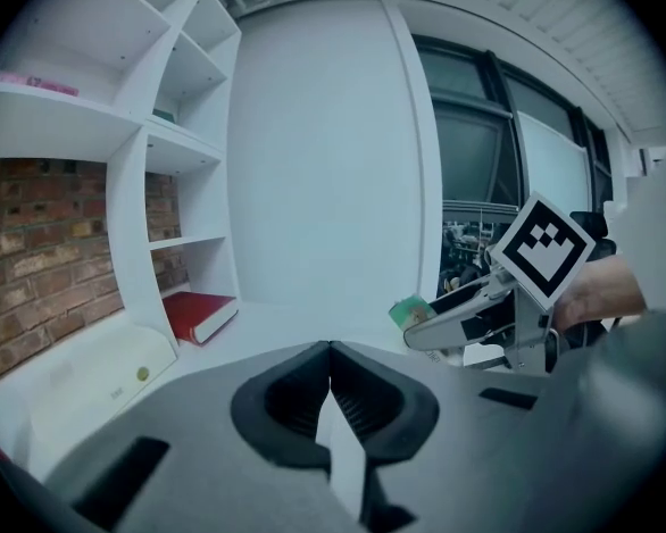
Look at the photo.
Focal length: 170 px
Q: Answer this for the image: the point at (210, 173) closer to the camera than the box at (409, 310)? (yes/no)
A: No
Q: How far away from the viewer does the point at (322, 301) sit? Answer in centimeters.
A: I'd estimate 87.4cm.
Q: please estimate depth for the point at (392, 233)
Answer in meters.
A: Looks like 0.767m.
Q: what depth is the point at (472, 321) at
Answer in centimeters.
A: 13.2cm, roughly.
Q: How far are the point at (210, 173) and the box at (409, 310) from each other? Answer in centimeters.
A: I get 65.4cm.
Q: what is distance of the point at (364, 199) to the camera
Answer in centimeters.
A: 73.4cm or so.
